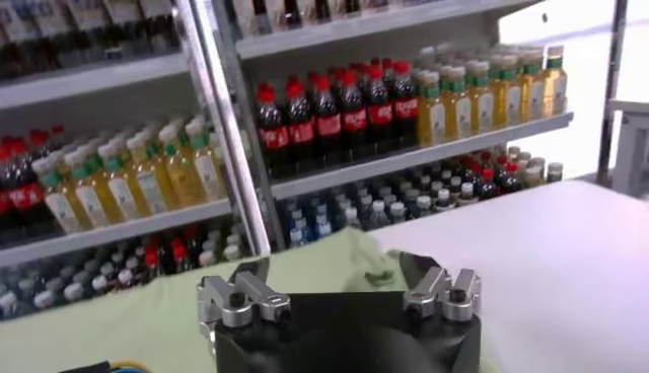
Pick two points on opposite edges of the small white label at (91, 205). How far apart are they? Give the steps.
Physical size ≈ 10.7 cm
Edges: (82, 187), (102, 226)
Apparent size = √((102 - 82)² + (226 - 187)²) = 44 px
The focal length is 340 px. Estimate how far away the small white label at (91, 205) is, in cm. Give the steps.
Distance from the camera = focal length · physical size / apparent size = 340 · 10.7 / 44 = 82.7 cm
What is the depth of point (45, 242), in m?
0.83
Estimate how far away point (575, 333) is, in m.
0.24
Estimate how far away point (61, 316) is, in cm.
38.9
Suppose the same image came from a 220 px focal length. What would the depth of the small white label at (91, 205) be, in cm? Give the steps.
Distance from the camera = focal length · physical size / apparent size = 220 · 10.7 / 44 = 53.5 cm
